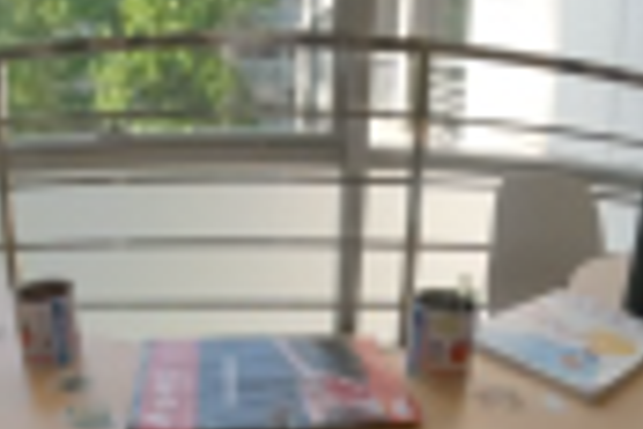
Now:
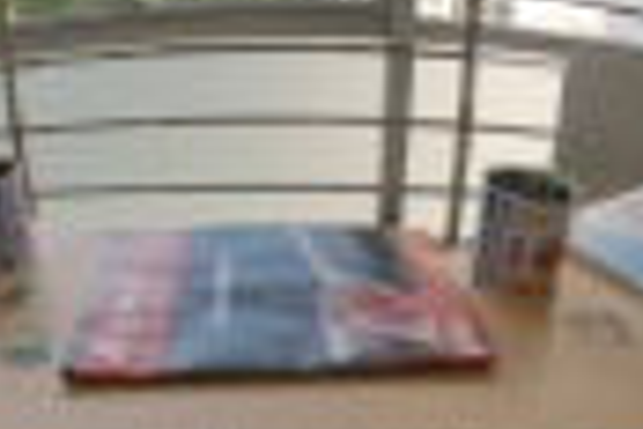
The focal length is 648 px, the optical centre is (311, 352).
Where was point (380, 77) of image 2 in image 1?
[336, 202]
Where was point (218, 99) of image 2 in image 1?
[191, 223]
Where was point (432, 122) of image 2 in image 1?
[382, 241]
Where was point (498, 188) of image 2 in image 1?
[423, 305]
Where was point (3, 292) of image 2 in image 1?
[66, 380]
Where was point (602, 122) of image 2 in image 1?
[530, 236]
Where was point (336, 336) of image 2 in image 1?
[312, 409]
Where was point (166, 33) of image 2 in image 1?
[145, 161]
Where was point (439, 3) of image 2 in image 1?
[388, 134]
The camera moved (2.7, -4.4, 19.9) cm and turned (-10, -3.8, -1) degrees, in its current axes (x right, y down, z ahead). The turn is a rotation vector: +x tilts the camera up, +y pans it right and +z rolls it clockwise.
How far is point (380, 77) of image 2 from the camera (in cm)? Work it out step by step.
Same point in image 1: (336, 202)
Lens distortion: too large to triangulate
Depth by eye ≈ 175.0 cm
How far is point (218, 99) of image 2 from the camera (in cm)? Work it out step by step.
Same point in image 1: (191, 223)
Lens distortion: too large to triangulate
Depth by eye ≈ 177.5 cm
